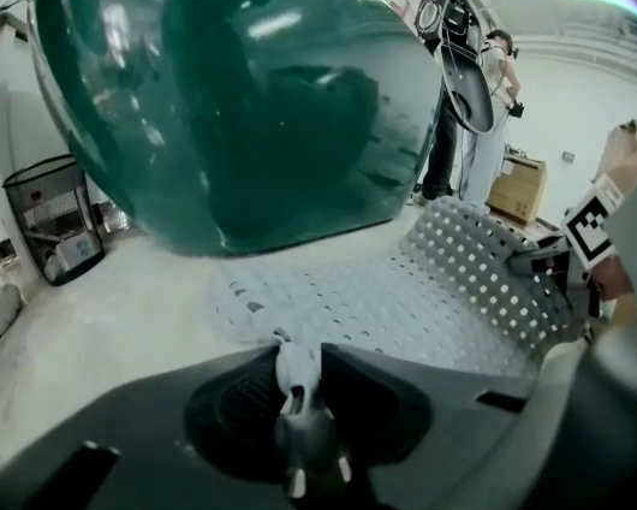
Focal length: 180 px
[INFO] depth excess of the spot at (159, 344) over the spot at (154, 372): 0.028 meters
[INFO] Euclidean the spot at (162, 126)–the spot at (190, 122): 0.037 meters
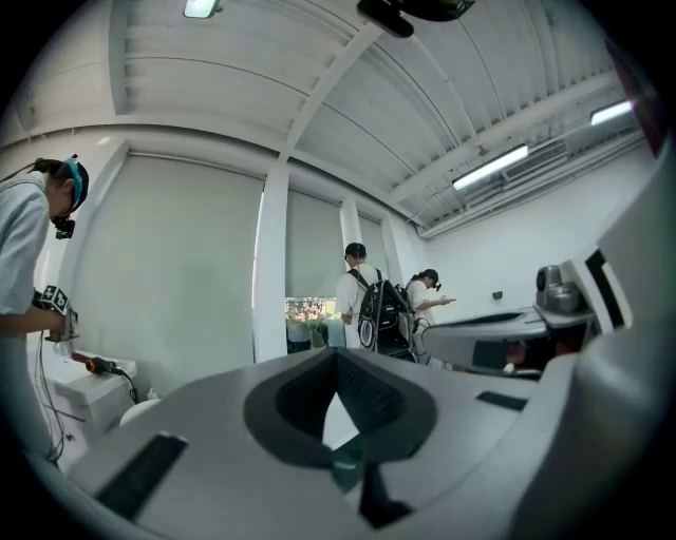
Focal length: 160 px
[INFO] Euclidean the spot at (360, 286)–the spot at (220, 171): 1.702 meters
